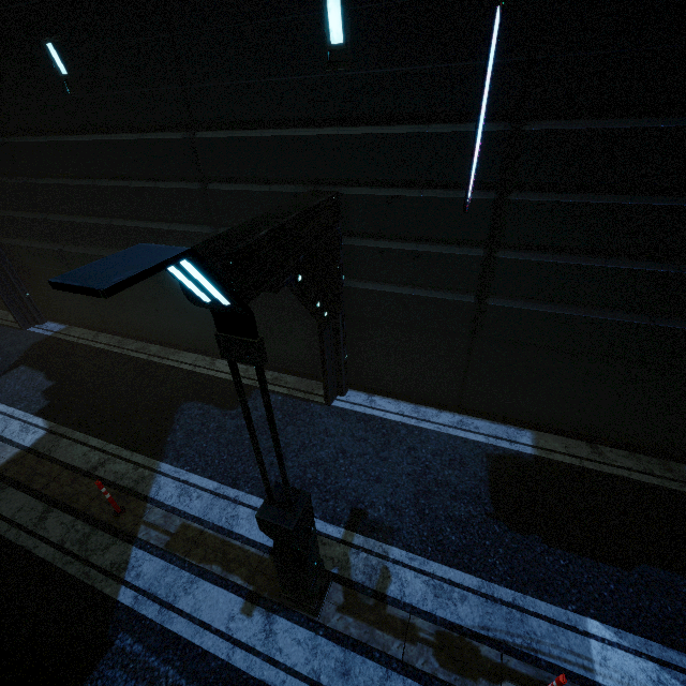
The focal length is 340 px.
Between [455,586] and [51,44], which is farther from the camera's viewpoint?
[51,44]

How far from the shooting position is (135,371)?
10211 mm

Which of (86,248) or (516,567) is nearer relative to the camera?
(516,567)

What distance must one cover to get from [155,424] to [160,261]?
8065 millimetres

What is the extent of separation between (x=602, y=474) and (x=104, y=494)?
31.2 feet

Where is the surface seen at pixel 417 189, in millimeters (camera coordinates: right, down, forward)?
(1297, -2678, 5973)

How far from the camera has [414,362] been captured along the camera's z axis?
8.16 m

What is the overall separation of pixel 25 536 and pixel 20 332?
30.5 feet

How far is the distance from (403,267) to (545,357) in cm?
339

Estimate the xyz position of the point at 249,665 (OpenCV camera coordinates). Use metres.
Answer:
(-1.28, 4.41, 4.69)

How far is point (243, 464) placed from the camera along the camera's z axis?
7355mm

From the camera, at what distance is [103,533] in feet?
20.7

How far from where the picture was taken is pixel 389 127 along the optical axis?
18.3 ft

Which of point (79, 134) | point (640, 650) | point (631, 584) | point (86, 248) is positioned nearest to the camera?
point (640, 650)

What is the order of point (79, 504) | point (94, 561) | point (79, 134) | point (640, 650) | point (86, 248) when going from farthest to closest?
point (86, 248)
point (79, 134)
point (79, 504)
point (94, 561)
point (640, 650)

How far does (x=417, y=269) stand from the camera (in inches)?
262

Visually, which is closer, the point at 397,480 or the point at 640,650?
the point at 640,650

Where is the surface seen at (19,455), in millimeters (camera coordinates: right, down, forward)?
(-7346, 2546, 7797)

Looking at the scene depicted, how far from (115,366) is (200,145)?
720 cm

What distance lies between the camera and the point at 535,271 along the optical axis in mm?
5910

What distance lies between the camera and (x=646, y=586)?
5.24 m

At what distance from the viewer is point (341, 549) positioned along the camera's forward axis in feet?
19.2

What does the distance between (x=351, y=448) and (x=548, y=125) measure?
261 inches
